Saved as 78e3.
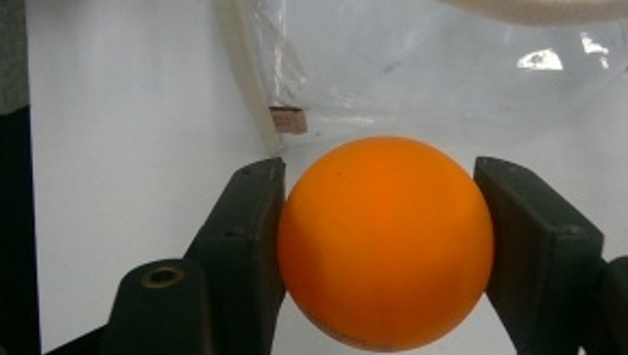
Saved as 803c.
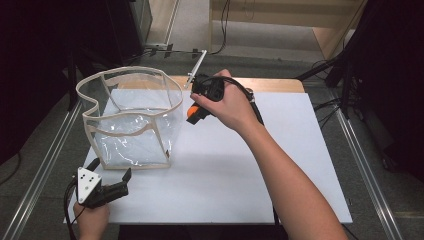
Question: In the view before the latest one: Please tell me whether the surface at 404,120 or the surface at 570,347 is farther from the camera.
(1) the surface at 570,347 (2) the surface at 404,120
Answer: (2) the surface at 404,120

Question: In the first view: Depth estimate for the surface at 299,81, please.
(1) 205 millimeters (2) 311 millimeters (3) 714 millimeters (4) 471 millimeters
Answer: (2) 311 millimeters

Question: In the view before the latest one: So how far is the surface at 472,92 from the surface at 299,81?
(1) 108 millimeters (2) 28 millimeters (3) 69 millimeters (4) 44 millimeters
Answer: (1) 108 millimeters

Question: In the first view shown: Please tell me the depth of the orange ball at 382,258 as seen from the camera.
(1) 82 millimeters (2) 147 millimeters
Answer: (1) 82 millimeters

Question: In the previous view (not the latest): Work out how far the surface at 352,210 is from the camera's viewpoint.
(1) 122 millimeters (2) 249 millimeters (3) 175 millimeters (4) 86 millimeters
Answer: (4) 86 millimeters

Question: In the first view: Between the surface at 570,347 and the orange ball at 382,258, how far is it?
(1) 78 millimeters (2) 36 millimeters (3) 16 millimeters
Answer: (2) 36 millimeters

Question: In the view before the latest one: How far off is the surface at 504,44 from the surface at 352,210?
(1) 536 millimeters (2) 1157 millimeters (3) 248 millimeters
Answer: (3) 248 millimeters

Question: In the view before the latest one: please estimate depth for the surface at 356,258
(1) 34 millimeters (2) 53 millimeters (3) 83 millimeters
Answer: (3) 83 millimeters

